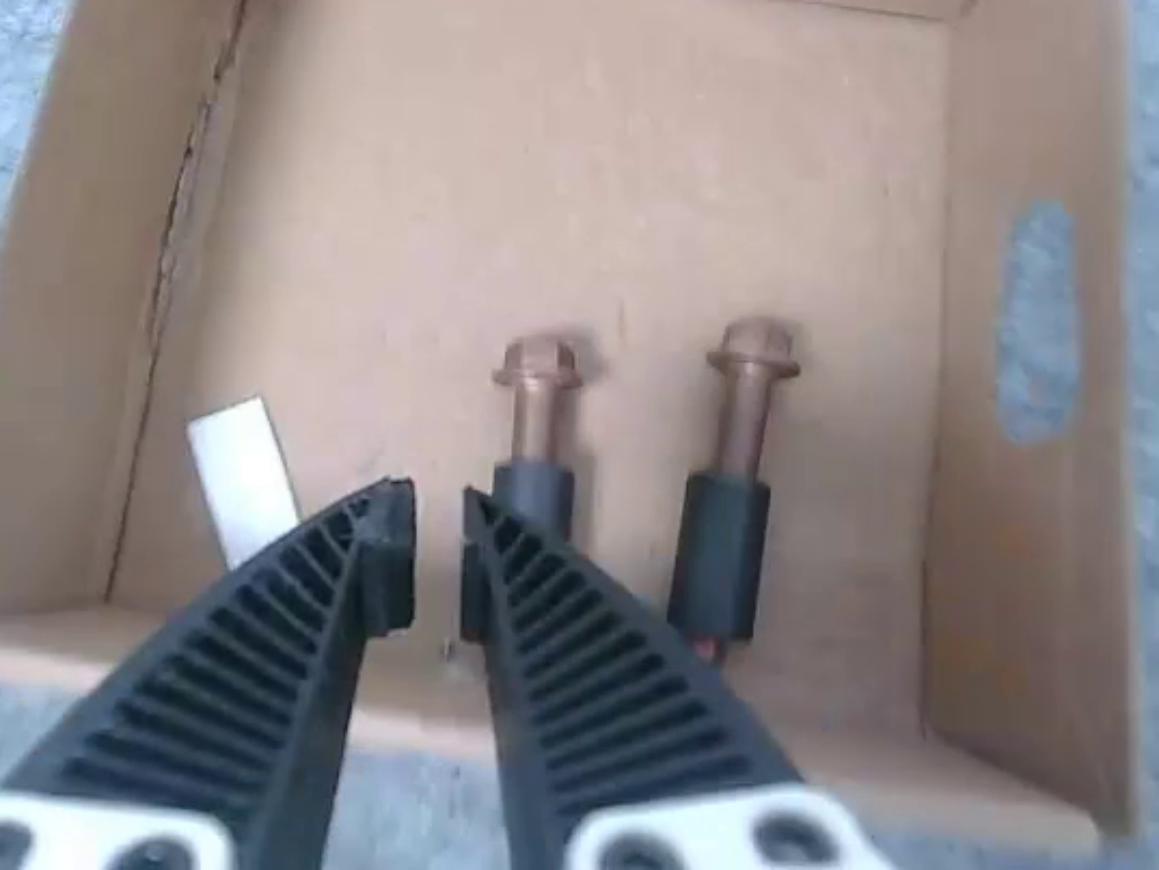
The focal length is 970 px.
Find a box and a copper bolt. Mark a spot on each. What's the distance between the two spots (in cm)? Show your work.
Box: at (402, 102), depth ~ 24.4 cm
Copper bolt: at (752, 357), depth ~ 21.3 cm
Gap in the image plane ~ 10.2 cm
Depth gap = 24.4 - 21.3 = 3.1 cm
Distance = sqrt(gap in the image plane**2 + depth gap**2) = sqrt(10.2**2 + 3.1**2) = 10.7 cm
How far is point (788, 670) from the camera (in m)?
0.21
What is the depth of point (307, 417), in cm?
22.6
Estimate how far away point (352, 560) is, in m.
0.11
